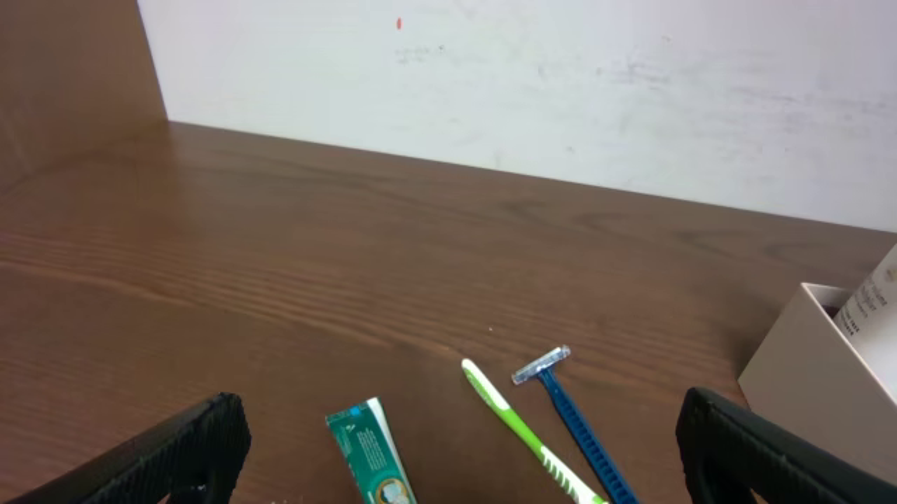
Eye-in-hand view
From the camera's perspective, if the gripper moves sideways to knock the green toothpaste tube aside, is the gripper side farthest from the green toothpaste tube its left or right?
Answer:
right
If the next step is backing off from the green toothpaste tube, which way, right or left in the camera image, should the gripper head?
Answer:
right
